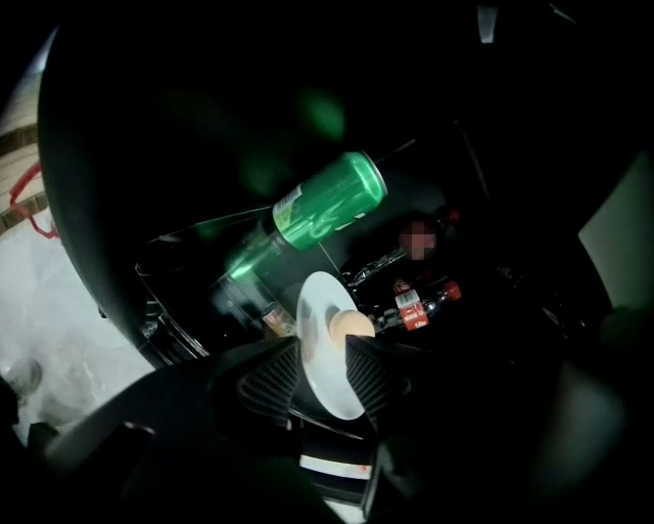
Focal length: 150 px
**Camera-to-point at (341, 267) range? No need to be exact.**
10 inches

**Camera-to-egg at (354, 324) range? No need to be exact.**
5 inches

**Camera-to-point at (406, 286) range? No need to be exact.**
9 inches

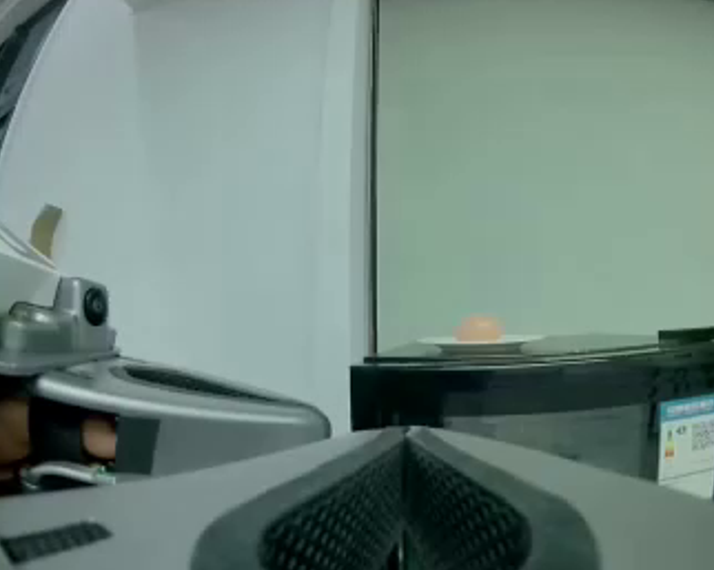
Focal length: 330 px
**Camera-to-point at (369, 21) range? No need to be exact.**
43 inches

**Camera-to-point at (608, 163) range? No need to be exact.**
34 inches

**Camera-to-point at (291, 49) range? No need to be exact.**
41 inches

